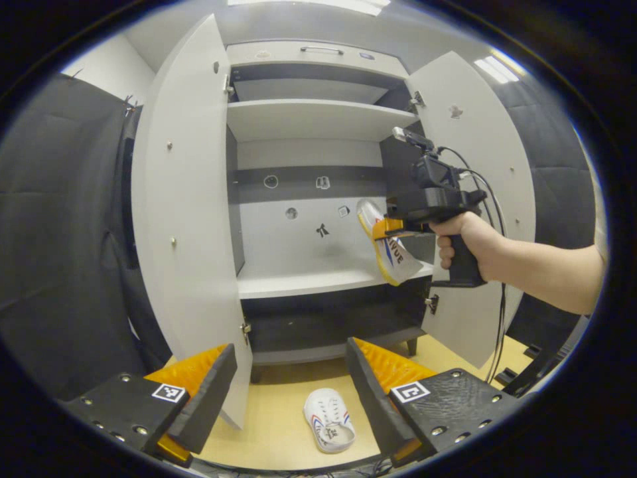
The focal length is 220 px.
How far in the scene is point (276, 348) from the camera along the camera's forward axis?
0.437 metres

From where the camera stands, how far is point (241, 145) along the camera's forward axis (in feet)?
1.808

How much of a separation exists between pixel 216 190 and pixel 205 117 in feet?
0.438

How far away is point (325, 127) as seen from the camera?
0.528m

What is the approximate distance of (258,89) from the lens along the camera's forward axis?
49.0 cm

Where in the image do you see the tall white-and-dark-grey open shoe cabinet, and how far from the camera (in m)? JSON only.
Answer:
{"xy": [318, 199], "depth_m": 0.628}

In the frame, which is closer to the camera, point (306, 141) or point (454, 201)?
point (454, 201)

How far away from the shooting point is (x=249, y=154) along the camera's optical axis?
1.836ft

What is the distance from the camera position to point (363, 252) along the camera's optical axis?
69.0cm

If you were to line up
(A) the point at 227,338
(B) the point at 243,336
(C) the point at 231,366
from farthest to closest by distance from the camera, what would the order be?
1. (B) the point at 243,336
2. (A) the point at 227,338
3. (C) the point at 231,366

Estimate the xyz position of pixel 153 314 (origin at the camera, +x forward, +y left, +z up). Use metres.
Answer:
(0.486, 0.520, -0.279)

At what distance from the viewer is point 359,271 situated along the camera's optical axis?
49.4cm

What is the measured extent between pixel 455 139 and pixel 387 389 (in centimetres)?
50.6

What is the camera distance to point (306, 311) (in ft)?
2.056

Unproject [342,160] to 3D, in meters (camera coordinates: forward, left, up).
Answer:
(0.641, -0.084, 0.287)

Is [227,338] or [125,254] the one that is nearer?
[227,338]

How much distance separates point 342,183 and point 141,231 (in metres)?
0.606

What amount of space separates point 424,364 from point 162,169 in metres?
0.724

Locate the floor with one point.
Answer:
[278, 425]
